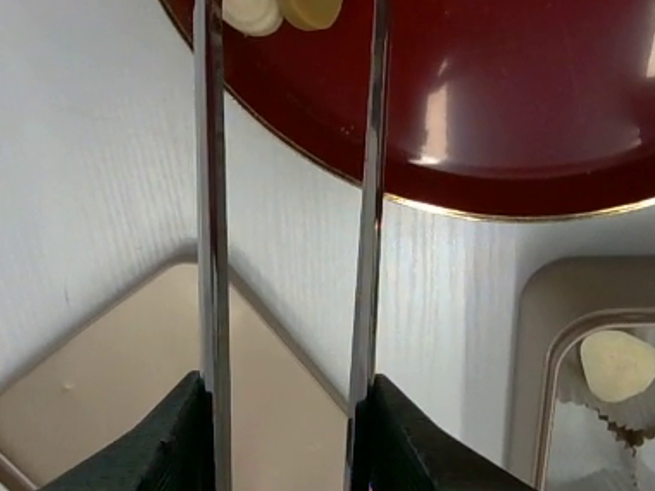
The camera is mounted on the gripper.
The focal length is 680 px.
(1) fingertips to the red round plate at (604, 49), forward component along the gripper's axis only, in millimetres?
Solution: Roughly 150 millimeters.
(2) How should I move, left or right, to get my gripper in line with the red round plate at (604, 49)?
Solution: Going by the photo, right.
